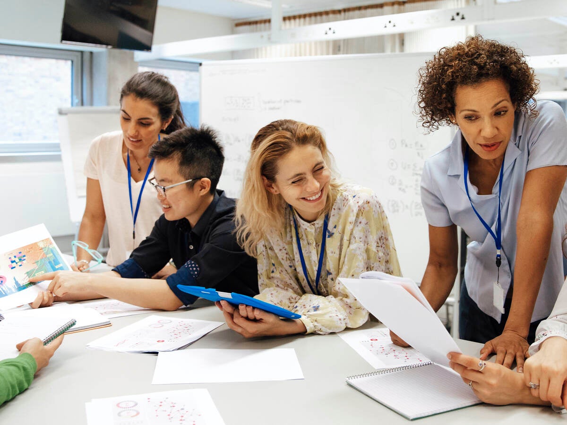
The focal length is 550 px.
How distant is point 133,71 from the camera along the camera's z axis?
5.07m

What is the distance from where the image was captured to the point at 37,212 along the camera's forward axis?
457cm

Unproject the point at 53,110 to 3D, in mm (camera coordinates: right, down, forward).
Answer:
(-2059, -910, 4891)

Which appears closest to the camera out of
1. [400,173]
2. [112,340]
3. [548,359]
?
[548,359]

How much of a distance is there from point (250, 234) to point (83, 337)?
55 cm

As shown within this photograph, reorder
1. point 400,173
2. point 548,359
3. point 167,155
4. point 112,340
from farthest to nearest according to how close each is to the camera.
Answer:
1. point 400,173
2. point 167,155
3. point 112,340
4. point 548,359

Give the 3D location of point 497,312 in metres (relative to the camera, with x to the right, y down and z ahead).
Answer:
(0.62, 0.29, 1.59)

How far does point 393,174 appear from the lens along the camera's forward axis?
3.05 m

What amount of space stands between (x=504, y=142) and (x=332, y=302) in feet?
2.06

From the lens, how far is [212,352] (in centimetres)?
138

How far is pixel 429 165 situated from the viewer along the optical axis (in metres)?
1.55

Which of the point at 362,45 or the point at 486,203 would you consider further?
the point at 362,45

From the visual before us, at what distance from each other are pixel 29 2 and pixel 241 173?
2.34 meters

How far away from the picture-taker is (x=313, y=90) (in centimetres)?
331

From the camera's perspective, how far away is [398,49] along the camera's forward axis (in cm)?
482

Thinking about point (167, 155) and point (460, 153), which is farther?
point (167, 155)

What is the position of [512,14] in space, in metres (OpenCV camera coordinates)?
(1.12, -0.96, 2.66)

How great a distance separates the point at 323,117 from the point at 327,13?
2343 millimetres

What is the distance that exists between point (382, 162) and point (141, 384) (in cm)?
217

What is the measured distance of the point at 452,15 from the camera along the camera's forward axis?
9.09 feet

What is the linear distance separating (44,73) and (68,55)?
0.27 m

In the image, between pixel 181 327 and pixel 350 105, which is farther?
pixel 350 105

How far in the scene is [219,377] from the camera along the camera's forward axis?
122 cm
